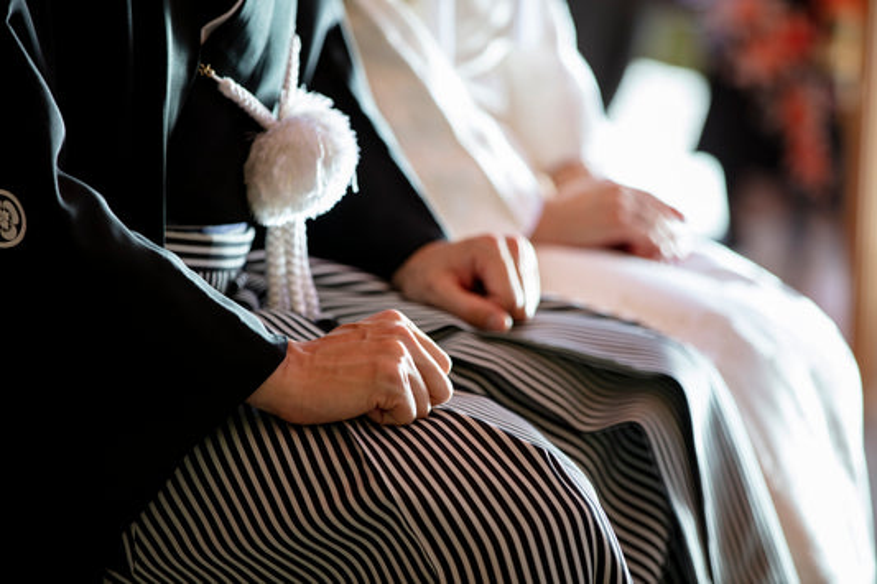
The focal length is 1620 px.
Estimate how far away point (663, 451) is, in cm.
109.0
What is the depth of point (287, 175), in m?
1.108
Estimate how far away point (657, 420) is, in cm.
110.1
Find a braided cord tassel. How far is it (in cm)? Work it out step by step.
Position in the image: (292, 176)
Edge pixels: (292, 38), (298, 311)
Apparent span = sqrt((298 - 292)**2 + (311 - 38)**2) = 273 px
Physical span ~ 19.0 cm
Depth = focal length * physical span / apparent span = 1620 * 19.0 / 273 = 112.7 cm
